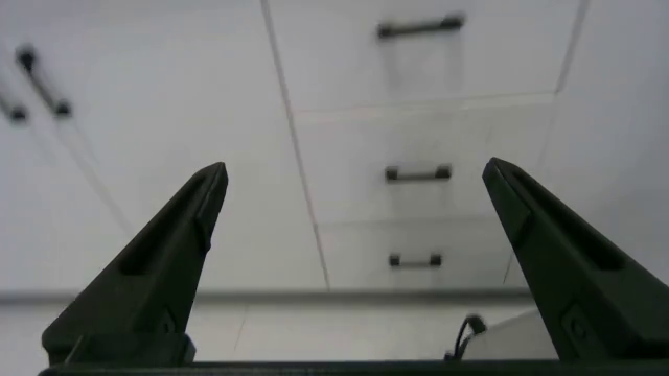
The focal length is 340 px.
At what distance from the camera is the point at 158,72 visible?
476 millimetres

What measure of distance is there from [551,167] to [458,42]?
0.903 ft

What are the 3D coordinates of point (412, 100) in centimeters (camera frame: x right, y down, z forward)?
(11.8, -13.4, 49.0)

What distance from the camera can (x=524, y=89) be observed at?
47.3 centimetres

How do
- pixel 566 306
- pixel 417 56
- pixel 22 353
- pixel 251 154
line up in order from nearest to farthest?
1. pixel 566 306
2. pixel 417 56
3. pixel 251 154
4. pixel 22 353

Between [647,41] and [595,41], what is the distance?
63 mm

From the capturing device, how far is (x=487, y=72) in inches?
18.12

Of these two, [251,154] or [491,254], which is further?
[491,254]

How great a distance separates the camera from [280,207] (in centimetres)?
63.3

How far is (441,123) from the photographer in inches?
20.12

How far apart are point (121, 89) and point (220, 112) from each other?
0.469 feet

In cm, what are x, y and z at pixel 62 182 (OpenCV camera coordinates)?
(-49.6, -2.1, 62.5)

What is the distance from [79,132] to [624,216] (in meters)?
0.952

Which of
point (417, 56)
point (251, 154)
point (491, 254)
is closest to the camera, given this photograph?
point (417, 56)

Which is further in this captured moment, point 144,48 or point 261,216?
point 261,216

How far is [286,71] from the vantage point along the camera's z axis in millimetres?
471

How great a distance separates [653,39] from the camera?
424 mm

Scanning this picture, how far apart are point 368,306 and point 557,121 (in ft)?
1.948

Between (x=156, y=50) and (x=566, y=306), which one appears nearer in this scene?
(x=566, y=306)

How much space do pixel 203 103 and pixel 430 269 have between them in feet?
1.806

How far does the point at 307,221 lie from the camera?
0.654 meters

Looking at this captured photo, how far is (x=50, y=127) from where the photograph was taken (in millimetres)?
549

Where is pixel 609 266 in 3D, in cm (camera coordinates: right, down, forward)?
(6.9, 1.8, 8.2)
